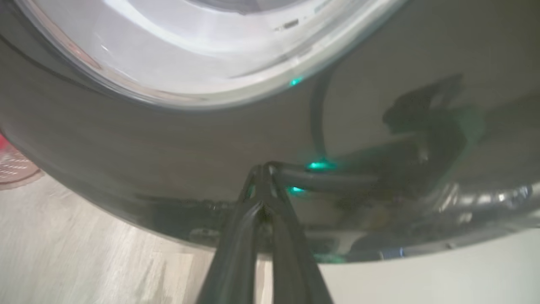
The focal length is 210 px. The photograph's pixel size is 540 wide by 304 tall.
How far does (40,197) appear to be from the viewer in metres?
0.385

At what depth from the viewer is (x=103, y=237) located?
19.22 inches

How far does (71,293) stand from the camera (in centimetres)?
41.9

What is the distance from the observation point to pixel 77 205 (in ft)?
1.472

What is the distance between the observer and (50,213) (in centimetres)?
39.9

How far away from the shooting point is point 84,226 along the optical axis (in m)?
0.457

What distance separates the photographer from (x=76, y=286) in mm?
434
